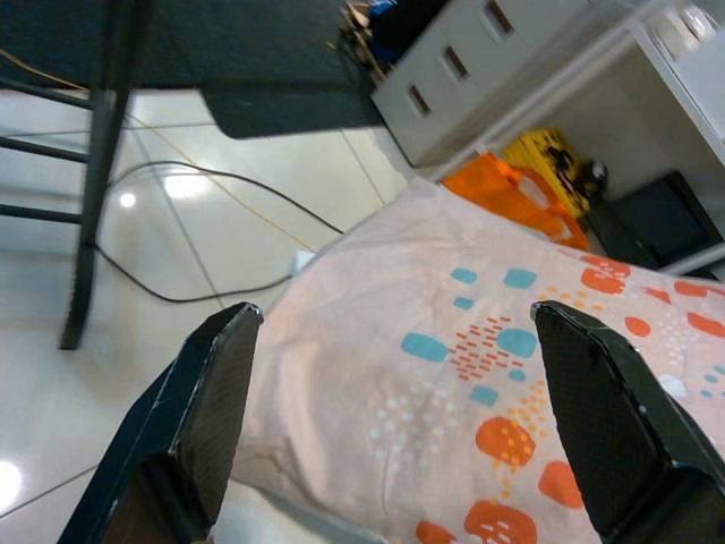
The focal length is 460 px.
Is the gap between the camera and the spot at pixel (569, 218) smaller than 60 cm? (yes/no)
no

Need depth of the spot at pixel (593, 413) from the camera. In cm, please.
8.6 cm

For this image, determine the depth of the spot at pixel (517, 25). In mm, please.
1153 mm

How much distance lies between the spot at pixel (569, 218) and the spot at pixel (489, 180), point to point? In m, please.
0.270 m

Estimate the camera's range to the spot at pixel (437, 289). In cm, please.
40.5 cm

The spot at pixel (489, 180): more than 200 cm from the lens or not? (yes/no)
no

